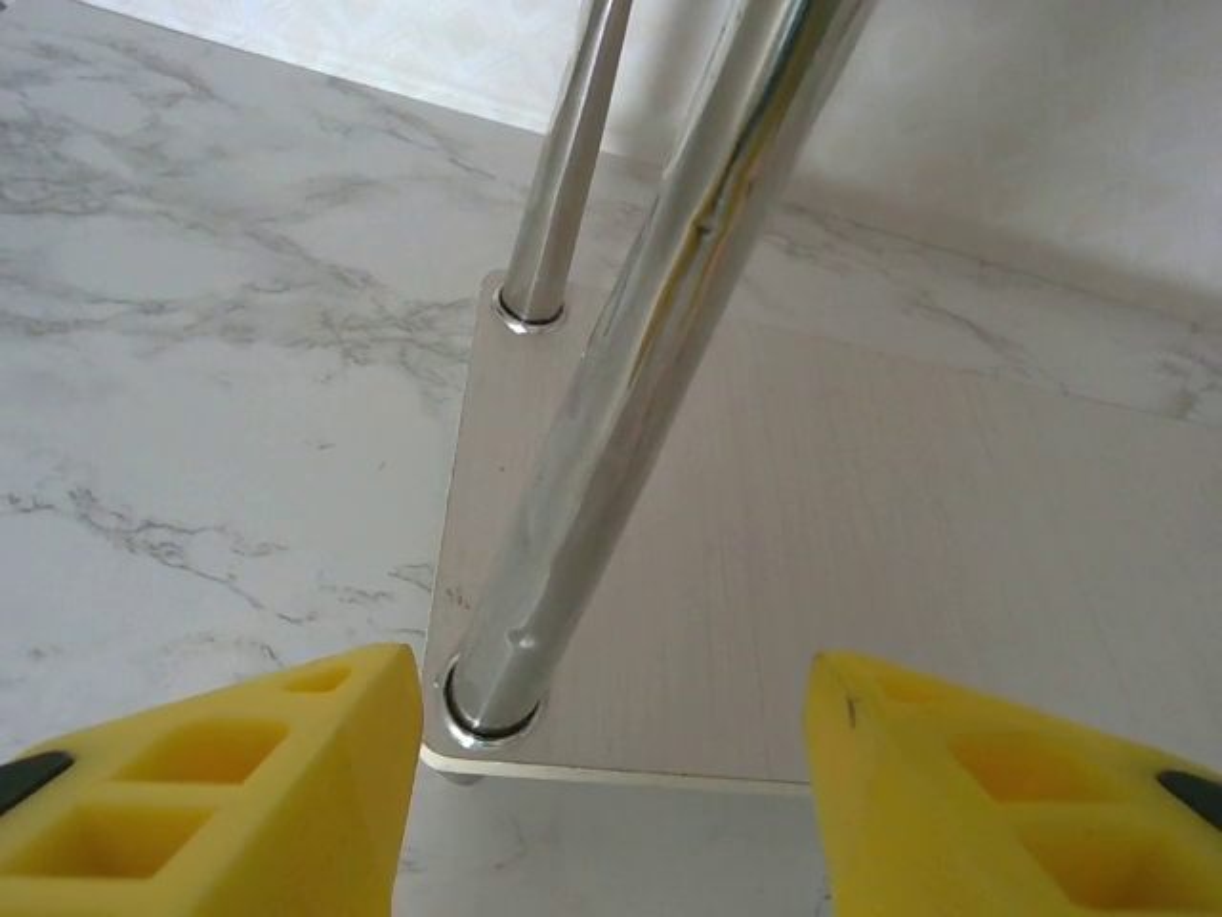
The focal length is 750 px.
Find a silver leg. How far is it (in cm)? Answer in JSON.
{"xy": [531, 295], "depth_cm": 29.2}
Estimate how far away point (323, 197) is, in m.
0.406
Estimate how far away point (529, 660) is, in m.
0.162
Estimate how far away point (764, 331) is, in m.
0.342
